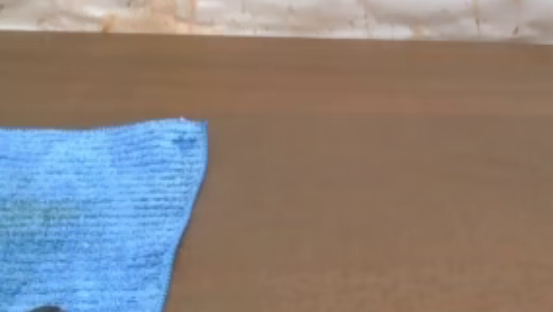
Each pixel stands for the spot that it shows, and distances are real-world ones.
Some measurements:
| pixel [138, 256] / pixel [198, 107] distance | 17.2 cm. |
| pixel [198, 107] distance from viewpoint | 50.3 cm. |
| distance from camera to pixel [138, 256] | 35.8 cm. |
| deeper of pixel [484, 159] and pixel [61, 24] | Pixel [61, 24]. |
| true distance pixel [61, 24] to pixel [544, 82] | 45.6 cm. |
| farthest of pixel [544, 82] and pixel [37, 138] | Pixel [544, 82]. |
| sensor-to-pixel [92, 123] distance | 48.3 cm. |
